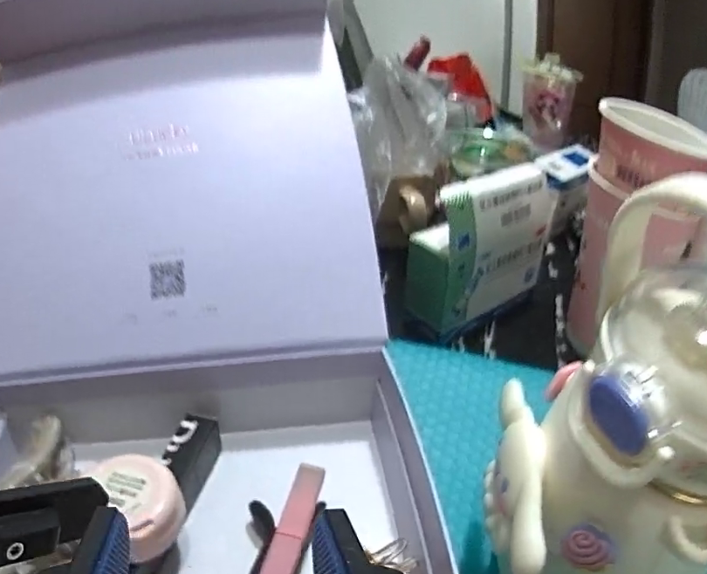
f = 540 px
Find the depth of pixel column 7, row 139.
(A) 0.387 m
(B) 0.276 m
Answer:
B
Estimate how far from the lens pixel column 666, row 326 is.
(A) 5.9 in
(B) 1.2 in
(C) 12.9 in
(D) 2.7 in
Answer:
A
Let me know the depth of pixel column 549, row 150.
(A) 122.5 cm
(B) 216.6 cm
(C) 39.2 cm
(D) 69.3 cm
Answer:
D
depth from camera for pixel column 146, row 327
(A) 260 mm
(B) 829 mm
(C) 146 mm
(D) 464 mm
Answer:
A
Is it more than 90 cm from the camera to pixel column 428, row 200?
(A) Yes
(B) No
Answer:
B
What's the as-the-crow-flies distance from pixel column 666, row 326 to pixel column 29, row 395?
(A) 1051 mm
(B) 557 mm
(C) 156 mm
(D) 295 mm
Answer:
D
